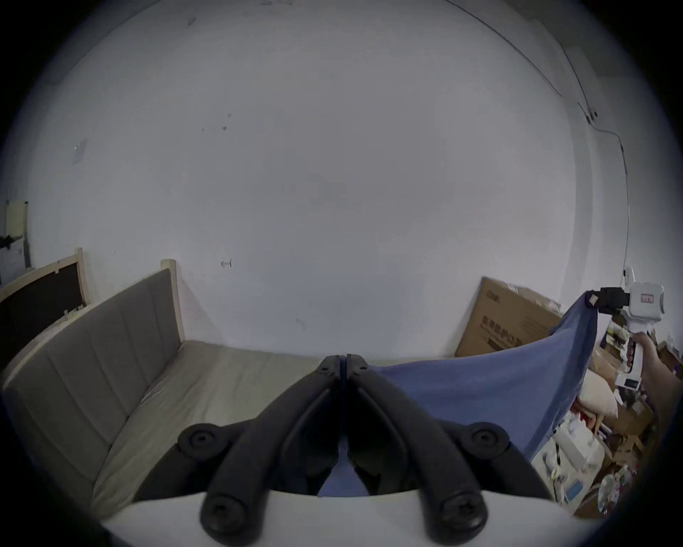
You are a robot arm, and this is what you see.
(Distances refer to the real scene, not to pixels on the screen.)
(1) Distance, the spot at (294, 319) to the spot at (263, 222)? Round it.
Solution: 42 cm
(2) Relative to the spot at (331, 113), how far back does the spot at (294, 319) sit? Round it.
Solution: 21 cm
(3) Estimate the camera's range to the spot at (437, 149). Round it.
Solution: 71 cm
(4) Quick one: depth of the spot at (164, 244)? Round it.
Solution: 65 cm
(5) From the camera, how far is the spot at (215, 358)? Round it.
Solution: 71 cm
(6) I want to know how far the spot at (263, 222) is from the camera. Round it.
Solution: 71 cm
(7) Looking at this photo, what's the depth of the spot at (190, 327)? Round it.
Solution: 77 cm
